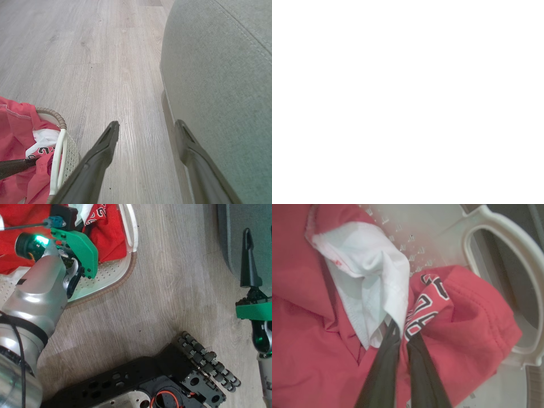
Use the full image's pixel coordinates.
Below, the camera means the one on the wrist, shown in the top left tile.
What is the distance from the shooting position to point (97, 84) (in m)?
0.57

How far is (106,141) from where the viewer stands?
3.85 inches

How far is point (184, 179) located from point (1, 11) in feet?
4.97

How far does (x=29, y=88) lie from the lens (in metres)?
0.57

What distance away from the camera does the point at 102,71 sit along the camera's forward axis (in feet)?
2.03

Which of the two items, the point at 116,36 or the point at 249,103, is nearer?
the point at 249,103

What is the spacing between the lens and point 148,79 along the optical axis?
58.4 cm

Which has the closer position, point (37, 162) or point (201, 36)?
point (201, 36)

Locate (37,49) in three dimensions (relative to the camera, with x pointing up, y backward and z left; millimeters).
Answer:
(262, -718, 487)

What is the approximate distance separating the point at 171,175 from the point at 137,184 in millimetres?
93

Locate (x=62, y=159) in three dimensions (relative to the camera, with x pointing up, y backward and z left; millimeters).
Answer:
(-102, -256, 130)

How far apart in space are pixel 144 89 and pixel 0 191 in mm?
475

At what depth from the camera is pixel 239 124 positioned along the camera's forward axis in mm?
146

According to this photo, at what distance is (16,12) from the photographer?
3.202 ft

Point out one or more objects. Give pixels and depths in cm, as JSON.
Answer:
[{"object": "seat", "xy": [247, 85], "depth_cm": 14.0}]

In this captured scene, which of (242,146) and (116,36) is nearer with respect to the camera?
(242,146)

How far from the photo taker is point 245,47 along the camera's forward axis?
147mm

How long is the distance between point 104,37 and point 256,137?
2.643 ft
